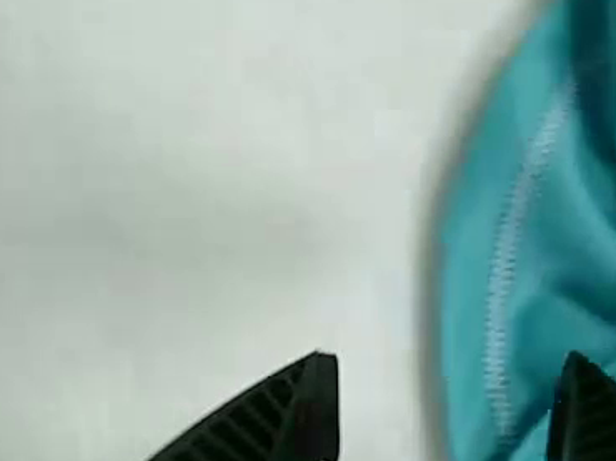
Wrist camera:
From the lens, the white table located at (94, 120) is about 20cm away.
By my estimate, the spot at pixel (105, 77) is 20cm from the camera.
The depth of the spot at pixel (468, 64) is 18cm.
The camera sees the spot at pixel (580, 84) at a depth of 18cm.
